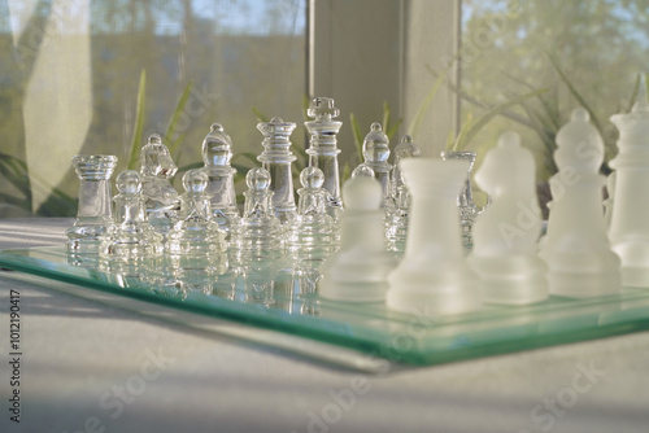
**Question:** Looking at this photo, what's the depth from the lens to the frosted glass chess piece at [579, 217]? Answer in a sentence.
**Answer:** The frosted glass chess piece at [579, 217] is at a depth of 332 mm.

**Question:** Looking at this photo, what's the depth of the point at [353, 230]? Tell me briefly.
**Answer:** The point at [353, 230] is at a depth of 324 mm.

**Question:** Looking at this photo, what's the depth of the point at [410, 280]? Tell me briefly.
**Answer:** The point at [410, 280] is at a depth of 300 mm.

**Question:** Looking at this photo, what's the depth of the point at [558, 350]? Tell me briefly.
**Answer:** The point at [558, 350] is at a depth of 285 mm.

